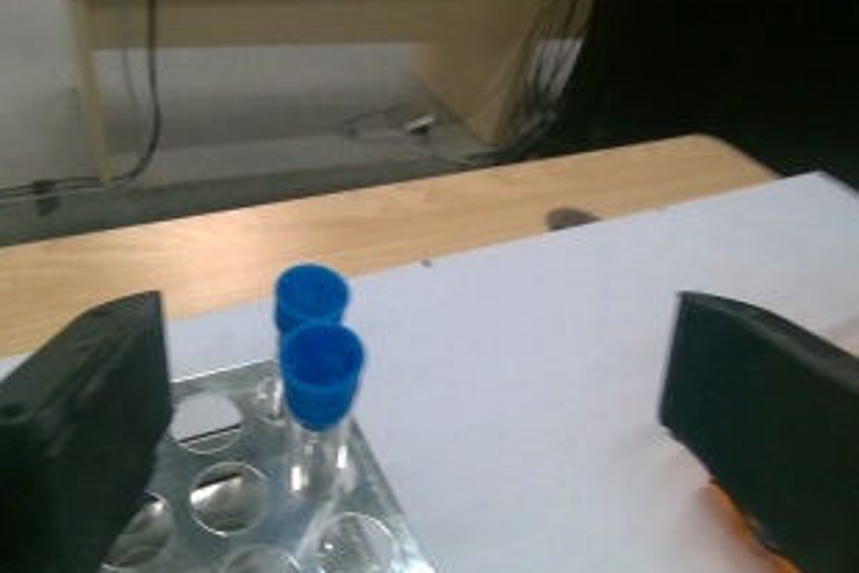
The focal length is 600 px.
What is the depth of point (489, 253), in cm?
36.0
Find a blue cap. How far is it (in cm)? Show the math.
Pixel: (320, 358)
Edge pixels: (304, 424), (329, 325)
Apparent size = sqrt((329 - 304)^2 + (424 - 325)^2) = 102 px
Actual size ≈ 2.0 cm
Distance from the camera = focal length * actual size / apparent size = 600 * 2.0 / 102 = 11.8 cm
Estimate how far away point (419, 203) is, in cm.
42.5
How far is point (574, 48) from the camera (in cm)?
165.4
